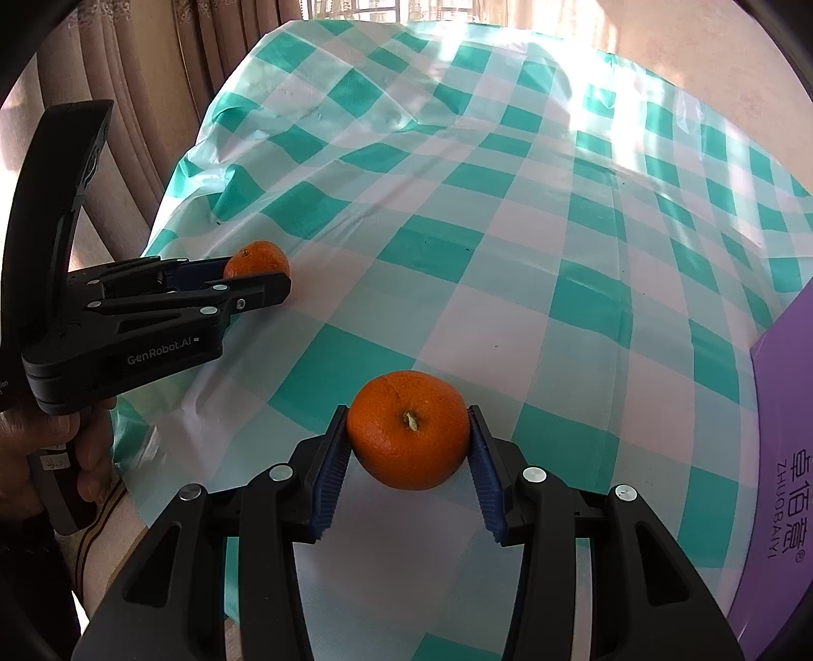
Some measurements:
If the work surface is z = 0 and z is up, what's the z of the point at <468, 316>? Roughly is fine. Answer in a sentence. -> It's 0 centimetres up.
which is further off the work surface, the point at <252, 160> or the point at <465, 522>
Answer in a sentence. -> The point at <252, 160> is higher.
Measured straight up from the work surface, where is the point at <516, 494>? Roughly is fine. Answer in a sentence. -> Its height is 5 centimetres.
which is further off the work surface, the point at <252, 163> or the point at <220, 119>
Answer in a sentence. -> The point at <220, 119> is higher.
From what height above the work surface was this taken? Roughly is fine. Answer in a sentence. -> The camera is at 14 centimetres.
